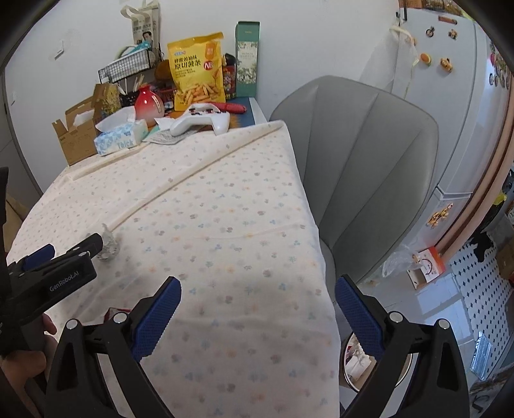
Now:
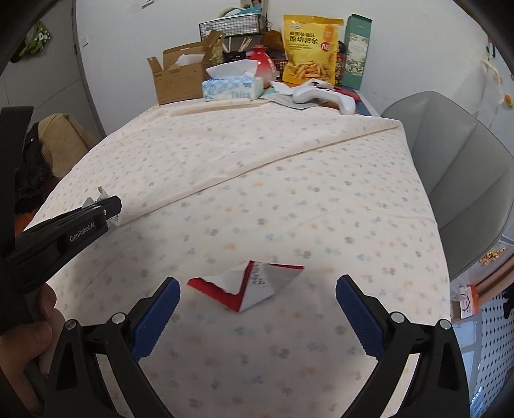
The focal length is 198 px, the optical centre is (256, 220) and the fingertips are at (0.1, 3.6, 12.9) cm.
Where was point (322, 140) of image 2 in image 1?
[175, 177]
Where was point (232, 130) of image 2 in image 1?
[108, 189]
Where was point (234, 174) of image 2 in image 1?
[103, 235]
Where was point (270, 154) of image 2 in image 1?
[128, 209]
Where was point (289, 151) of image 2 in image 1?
[143, 201]
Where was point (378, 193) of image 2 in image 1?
[225, 217]
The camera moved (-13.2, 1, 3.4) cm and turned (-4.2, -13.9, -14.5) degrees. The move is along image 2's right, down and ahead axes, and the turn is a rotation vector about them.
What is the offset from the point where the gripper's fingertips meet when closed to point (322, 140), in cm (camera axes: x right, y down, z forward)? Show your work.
Match in image 1: (175, 177)
Lens distortion: too large to triangulate
Estimated depth ≈ 27.1 cm
Right of the camera ≈ 9.9 cm
Down from the camera ≈ -12.2 cm
Offset = (right, down, depth) - fingertips = (9.9, -12.2, 27.1) - (0.1, 3.6, 12.9) = (9.8, -15.8, 14.2) cm
If I closed now, would that point be between the fingertips? no
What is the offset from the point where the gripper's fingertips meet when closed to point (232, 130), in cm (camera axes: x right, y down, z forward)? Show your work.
Match in image 1: (108, 189)
Lens distortion: too large to triangulate
Estimated depth ≈ 30.1 cm
Right of the camera ≈ -4.1 cm
Down from the camera ≈ -14.8 cm
Offset = (right, down, depth) - fingertips = (-4.1, -14.8, 30.1) - (0.1, 3.6, 12.9) = (-4.2, -18.4, 17.2) cm
If I closed now, would that point be between the fingertips? no
